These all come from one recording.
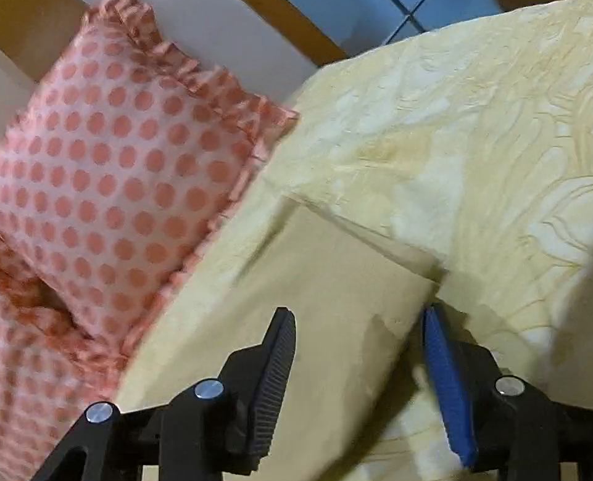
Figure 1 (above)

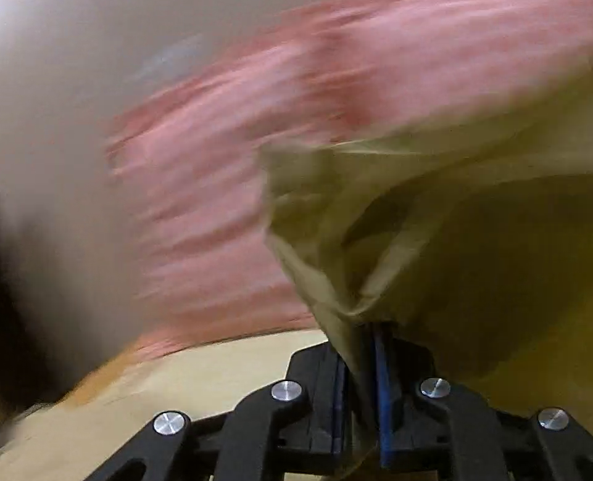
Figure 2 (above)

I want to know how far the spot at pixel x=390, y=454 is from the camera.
6.7 cm

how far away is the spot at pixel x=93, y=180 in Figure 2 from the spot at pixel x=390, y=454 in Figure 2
100.0 cm

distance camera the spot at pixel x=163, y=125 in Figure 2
65.8 cm

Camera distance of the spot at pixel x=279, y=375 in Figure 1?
10.0 cm

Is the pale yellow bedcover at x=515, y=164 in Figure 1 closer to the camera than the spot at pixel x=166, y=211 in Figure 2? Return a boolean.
true

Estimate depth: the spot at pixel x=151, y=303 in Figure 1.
50.4 cm

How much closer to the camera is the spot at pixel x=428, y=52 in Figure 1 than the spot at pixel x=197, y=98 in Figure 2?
36.5 cm

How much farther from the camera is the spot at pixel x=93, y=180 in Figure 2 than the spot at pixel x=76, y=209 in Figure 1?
42.6 cm

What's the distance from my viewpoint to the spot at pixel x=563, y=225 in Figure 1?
10.3 cm

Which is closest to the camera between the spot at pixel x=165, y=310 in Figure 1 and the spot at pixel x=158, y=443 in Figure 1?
the spot at pixel x=158, y=443 in Figure 1

